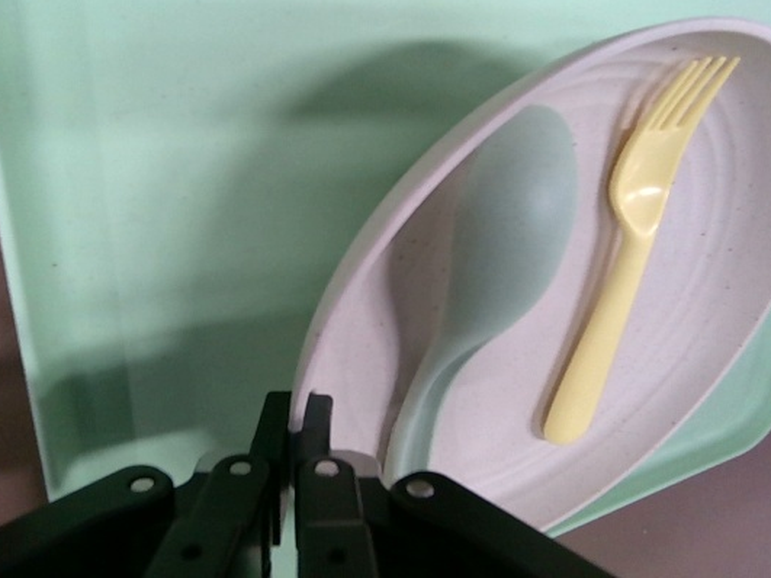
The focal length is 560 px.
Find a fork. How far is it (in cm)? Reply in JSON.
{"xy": [625, 253], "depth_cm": 19.0}
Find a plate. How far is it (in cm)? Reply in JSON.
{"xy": [365, 315], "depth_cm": 16.2}
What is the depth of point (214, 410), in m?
0.18
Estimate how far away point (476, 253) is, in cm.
15.7
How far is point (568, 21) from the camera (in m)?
0.19
